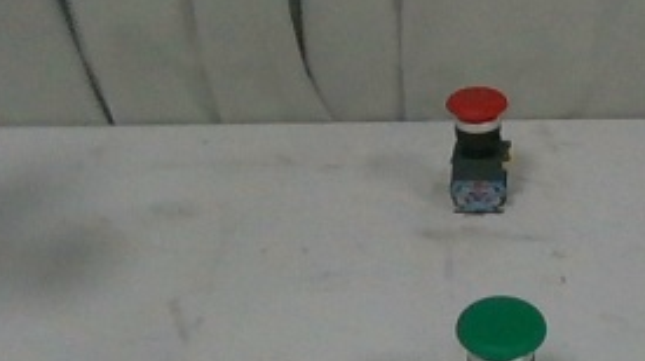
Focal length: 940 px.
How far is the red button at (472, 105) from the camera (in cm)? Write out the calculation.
Physical size ~ 3.8 cm
Endpoints: (446, 105), (507, 105)
Size in the image = 507 - 446 = 61 px
Depth = focal length * physical size / size in the image = 940 * 3.8 / 61 = 58.6 cm
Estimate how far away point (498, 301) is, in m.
0.420
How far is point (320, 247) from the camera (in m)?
0.583
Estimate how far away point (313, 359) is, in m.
0.494
